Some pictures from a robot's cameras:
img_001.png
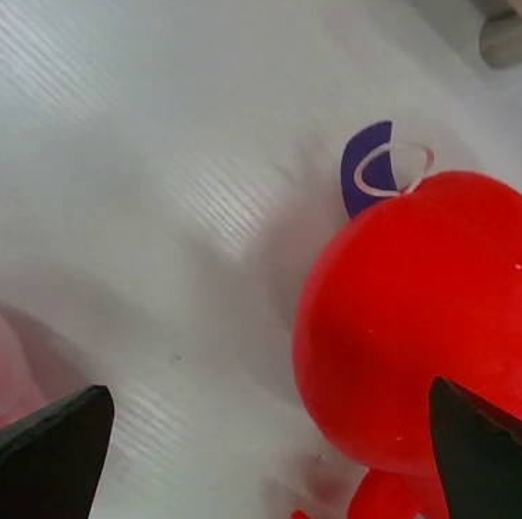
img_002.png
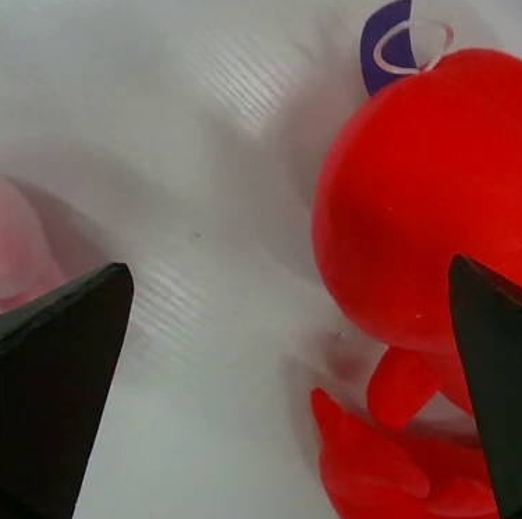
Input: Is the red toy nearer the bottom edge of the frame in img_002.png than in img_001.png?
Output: no
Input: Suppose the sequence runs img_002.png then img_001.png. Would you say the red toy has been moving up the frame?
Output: no
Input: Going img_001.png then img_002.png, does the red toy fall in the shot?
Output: no
